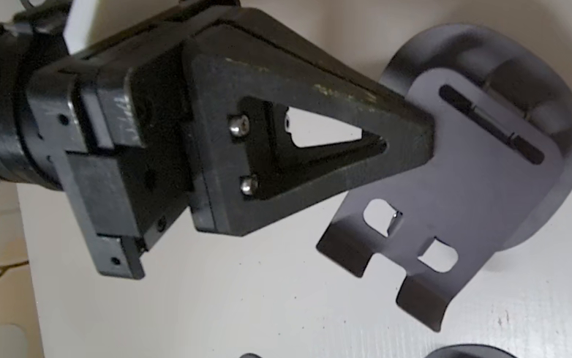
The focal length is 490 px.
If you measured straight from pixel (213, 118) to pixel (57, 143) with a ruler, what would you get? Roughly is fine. I'd say 0.05 meters.
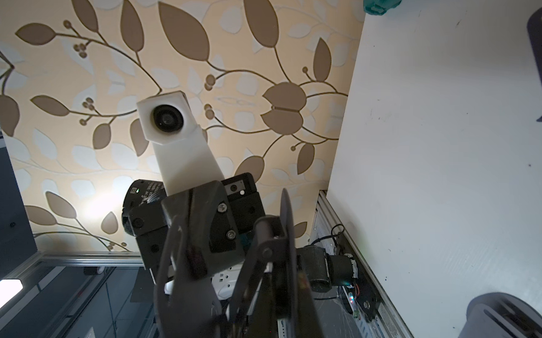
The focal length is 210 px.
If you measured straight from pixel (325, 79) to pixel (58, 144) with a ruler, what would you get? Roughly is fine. I'd say 0.82 meters.
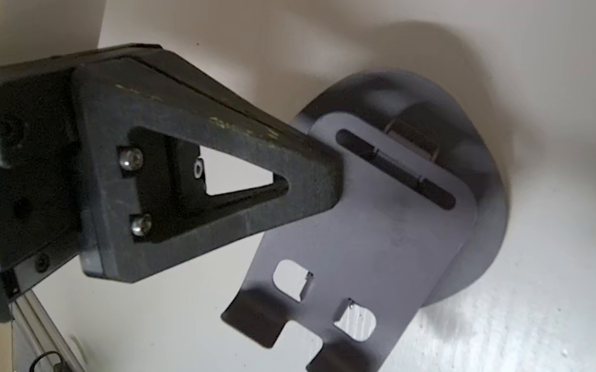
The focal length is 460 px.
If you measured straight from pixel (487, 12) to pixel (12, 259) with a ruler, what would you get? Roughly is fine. I'd say 0.17 meters.
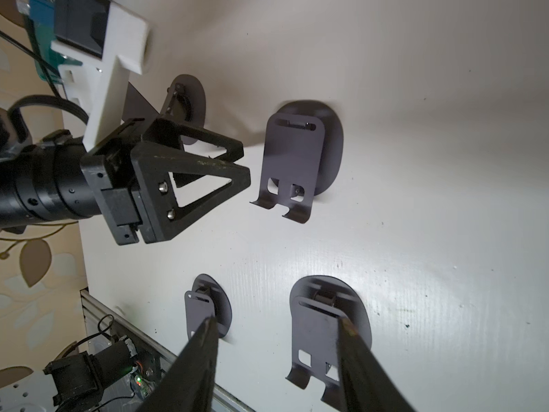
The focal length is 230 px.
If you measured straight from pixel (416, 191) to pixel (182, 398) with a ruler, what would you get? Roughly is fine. I'd say 0.18 meters.
